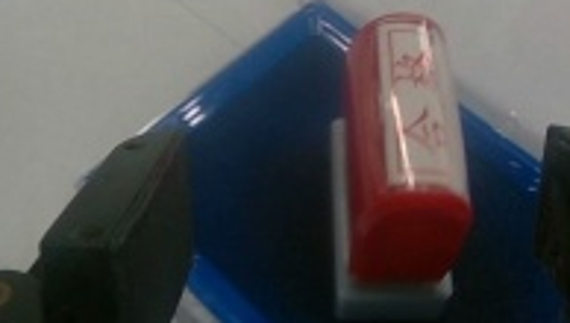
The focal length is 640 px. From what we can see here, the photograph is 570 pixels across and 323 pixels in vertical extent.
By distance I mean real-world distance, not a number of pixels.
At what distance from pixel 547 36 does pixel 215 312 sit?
0.438 ft

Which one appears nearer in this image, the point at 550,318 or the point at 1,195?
the point at 550,318

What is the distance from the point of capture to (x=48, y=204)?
176 millimetres

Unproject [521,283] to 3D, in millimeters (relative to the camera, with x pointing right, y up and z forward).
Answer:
(55, -28, 146)

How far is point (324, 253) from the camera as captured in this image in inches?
5.97

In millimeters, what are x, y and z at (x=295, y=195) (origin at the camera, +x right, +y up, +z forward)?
(3, -8, 159)

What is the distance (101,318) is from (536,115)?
0.150 m

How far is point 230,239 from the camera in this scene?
154 mm

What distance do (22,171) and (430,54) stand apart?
118mm

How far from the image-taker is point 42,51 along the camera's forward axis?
0.202 meters

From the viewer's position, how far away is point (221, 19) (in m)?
0.205

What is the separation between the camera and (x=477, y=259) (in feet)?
0.490

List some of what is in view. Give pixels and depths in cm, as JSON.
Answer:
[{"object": "red stamp", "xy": [403, 148], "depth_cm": 12.1}]

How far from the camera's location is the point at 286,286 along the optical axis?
148 millimetres

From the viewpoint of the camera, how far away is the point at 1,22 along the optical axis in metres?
0.208

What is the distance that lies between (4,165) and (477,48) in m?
0.145

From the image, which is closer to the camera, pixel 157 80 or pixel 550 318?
pixel 550 318

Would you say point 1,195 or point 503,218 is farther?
point 1,195
